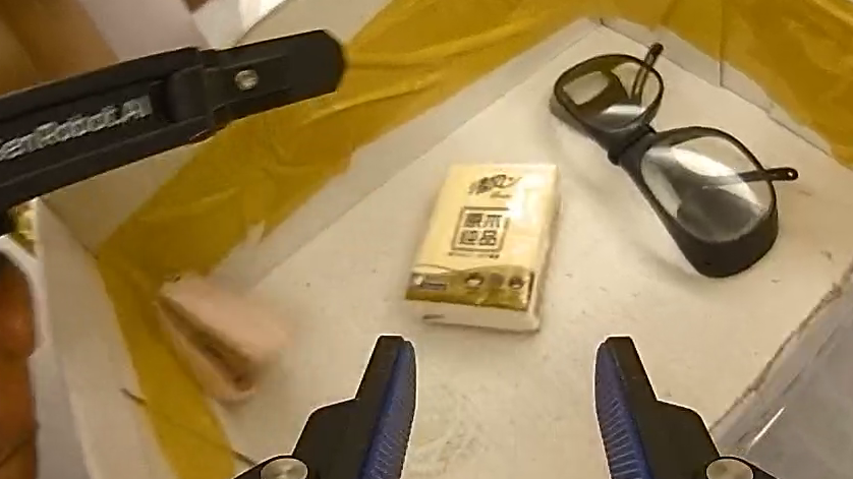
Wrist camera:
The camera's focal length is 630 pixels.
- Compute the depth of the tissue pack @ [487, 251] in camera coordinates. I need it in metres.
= 0.257
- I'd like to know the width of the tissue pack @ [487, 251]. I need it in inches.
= 2.2
